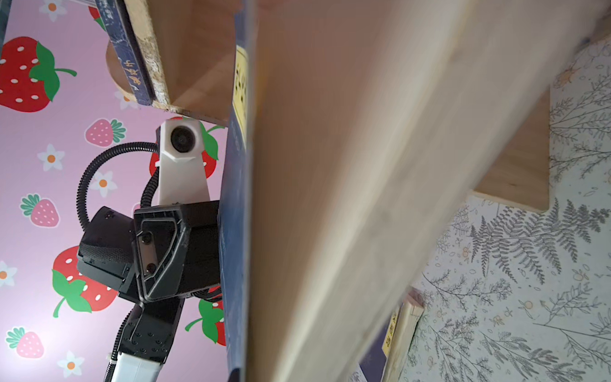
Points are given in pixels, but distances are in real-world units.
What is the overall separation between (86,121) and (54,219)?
0.244m

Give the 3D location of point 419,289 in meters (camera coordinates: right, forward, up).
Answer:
(0.190, 0.541, -0.158)

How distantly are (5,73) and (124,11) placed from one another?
0.811 meters

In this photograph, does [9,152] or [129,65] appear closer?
[129,65]

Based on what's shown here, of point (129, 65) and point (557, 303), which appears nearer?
point (129, 65)

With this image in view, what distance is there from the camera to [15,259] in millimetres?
651

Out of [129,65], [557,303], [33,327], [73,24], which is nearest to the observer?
[129,65]

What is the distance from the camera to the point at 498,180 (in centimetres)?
37.3

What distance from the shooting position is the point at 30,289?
0.658 m

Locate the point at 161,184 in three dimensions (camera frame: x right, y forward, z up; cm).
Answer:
(-10.7, 21.6, 0.4)

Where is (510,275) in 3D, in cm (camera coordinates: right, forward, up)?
(24.4, 40.2, -9.7)

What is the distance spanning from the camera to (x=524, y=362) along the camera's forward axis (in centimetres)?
36.0

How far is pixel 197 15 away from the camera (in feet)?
0.988

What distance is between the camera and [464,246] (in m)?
0.479

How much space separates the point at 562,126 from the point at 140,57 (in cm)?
44.7

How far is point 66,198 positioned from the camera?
0.692m

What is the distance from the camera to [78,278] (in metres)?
0.691

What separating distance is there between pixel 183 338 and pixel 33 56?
757 millimetres

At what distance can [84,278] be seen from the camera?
0.694 metres

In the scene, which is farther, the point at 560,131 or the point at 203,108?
the point at 560,131

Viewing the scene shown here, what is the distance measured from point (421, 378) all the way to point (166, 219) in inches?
18.37

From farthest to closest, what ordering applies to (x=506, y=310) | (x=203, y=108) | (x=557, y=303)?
(x=506, y=310) > (x=557, y=303) > (x=203, y=108)

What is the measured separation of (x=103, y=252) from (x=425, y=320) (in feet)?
1.562
